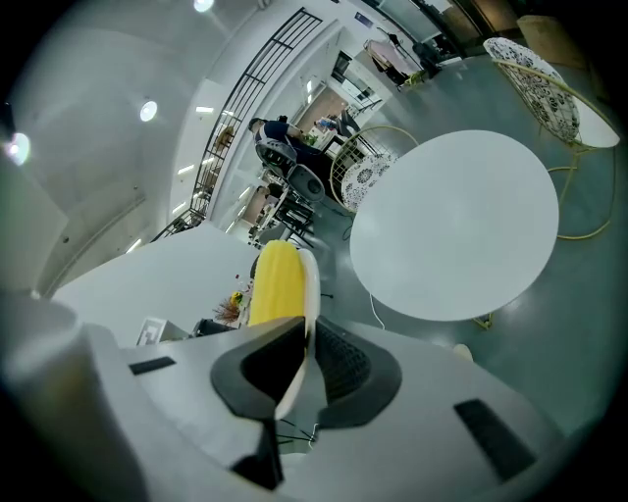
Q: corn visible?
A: yes
